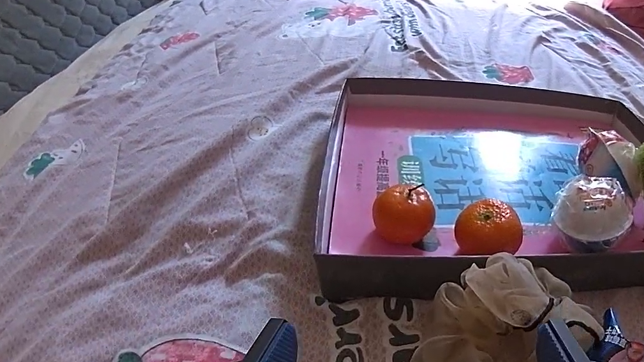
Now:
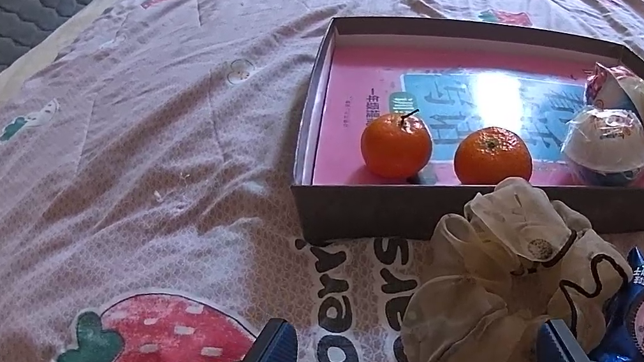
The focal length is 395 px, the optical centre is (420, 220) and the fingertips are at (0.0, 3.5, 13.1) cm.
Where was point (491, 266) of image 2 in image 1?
[481, 327]
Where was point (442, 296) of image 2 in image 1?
[439, 352]
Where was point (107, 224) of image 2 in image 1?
[140, 270]
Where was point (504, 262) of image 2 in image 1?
[492, 324]
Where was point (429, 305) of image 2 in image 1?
[429, 359]
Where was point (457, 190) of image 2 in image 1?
[455, 260]
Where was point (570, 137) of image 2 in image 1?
[559, 206]
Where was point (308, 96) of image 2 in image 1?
[325, 163]
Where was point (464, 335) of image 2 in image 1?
out of view
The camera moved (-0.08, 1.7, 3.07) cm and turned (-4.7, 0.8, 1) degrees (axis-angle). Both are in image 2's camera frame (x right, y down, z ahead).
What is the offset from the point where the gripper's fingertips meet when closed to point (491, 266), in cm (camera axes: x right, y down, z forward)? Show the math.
Same point in image 1: (481, 327)
Lens distortion: too large to triangulate
Depth: about 14.4 cm
Right of the camera = (x - centre x) * depth / focal length = (491 - 420) * 14.4 / 395 = 2.6 cm
Down from the camera = (y - centre y) * depth / focal length = (266 - 220) * 14.4 / 395 = 1.7 cm
From the fingertips = (right, down, depth) - fingertips = (2.6, 1.7, 14.4) - (0.0, 3.5, 13.1) = (2.6, -1.8, 1.3) cm
Between the fingers? no
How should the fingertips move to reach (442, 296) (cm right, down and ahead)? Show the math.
Same point in image 1: (439, 352)
Lens distortion: too large to triangulate
Depth: about 14.4 cm
Right of the camera = (x - centre x) * depth / focal length = (442 - 420) * 14.4 / 395 = 0.8 cm
Down from the camera = (y - centre y) * depth / focal length = (296 - 220) * 14.4 / 395 = 2.8 cm
From the fingertips = (right, down, depth) - fingertips = (0.8, 2.8, 14.4) - (0.0, 3.5, 13.1) = (0.8, -0.7, 1.3) cm
Between the fingers? maybe
